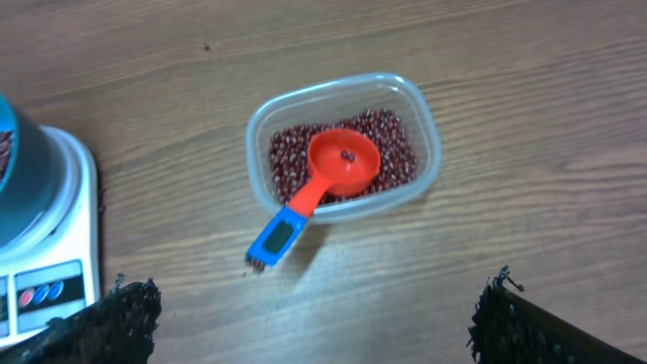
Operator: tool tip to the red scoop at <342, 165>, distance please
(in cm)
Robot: 22.5 cm
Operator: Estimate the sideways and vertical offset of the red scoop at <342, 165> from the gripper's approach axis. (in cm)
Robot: right 1.9 cm, then down 4.6 cm
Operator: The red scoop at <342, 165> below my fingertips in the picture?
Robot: no
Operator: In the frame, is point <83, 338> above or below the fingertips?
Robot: below
